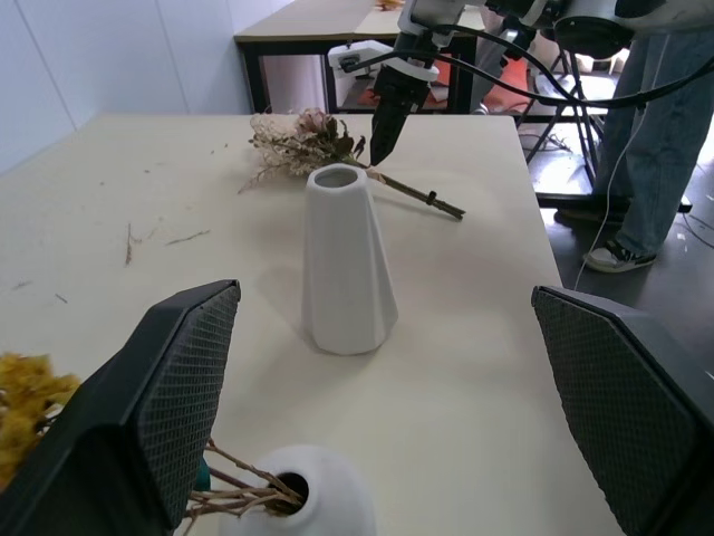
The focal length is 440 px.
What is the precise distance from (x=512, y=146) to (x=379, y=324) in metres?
0.41

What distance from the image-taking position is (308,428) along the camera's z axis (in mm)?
297

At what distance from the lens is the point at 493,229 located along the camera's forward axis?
46.4 centimetres

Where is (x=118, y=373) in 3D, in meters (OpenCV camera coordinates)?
(-0.035, 0.015, 0.064)

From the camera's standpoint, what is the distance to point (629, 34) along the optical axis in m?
0.35

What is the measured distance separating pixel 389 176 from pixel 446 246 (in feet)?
0.52

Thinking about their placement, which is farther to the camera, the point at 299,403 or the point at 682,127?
the point at 682,127

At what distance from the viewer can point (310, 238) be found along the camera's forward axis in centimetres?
30.2

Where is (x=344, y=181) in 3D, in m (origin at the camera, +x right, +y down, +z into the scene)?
(-0.008, -0.059, 0.294)

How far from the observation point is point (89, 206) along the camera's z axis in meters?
0.57

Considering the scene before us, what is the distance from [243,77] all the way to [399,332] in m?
1.15

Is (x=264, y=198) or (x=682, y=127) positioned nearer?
(x=264, y=198)

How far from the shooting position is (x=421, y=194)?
1.612ft

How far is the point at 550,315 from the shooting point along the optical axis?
98 mm

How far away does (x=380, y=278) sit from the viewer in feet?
1.01

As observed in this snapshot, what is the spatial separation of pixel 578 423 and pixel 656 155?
136.8 cm

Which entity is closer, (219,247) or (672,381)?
(672,381)

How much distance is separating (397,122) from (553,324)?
41.1cm

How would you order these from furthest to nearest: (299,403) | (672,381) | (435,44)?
(435,44) > (299,403) > (672,381)

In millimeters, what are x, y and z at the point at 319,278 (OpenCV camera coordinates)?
(-26, 6, 313)

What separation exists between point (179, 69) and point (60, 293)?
2.465ft

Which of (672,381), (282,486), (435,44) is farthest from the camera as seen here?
(435,44)

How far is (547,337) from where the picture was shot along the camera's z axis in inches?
3.98
